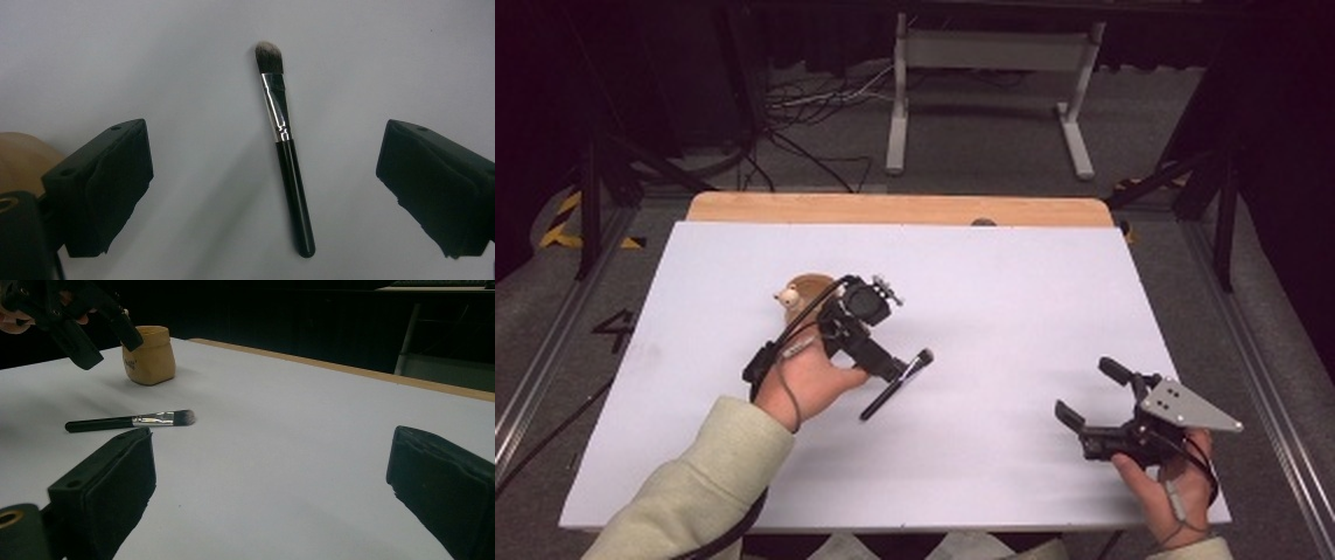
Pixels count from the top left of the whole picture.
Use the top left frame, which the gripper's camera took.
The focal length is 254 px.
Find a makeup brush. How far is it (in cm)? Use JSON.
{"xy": [285, 148], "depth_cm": 16.4}
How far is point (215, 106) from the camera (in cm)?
17.3
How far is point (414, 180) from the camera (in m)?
0.080
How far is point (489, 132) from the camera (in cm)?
18.6
